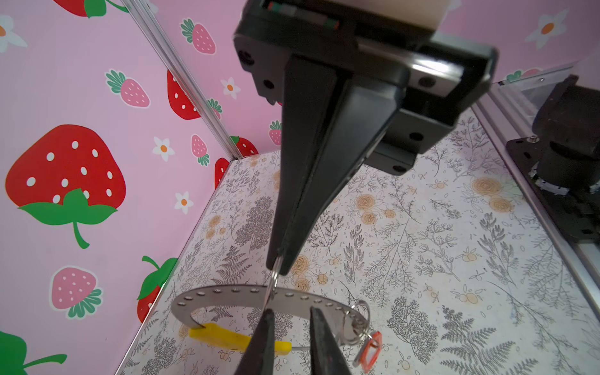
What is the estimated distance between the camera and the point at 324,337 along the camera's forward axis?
0.073 metres

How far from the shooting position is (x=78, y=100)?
43.1cm

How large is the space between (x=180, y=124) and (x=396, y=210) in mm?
633

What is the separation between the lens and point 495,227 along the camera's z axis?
1.108ft

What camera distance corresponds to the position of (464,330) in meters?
0.270

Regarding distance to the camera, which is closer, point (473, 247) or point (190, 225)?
point (473, 247)

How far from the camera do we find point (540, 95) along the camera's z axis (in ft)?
1.523

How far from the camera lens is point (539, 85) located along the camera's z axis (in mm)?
484

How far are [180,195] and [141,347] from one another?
34.6 centimetres

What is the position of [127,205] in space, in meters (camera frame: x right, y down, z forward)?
(-0.400, 0.039, 0.485)

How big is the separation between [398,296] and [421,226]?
0.407 ft

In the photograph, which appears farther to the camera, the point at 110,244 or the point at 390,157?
the point at 110,244

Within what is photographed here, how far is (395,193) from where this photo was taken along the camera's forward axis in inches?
17.36

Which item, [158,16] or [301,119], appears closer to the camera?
[301,119]

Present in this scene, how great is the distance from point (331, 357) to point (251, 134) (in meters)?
0.767

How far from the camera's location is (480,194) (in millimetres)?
379

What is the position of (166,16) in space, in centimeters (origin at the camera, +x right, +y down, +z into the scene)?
(-34.9, -41.6, 56.8)

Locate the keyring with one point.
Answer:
[366,325]
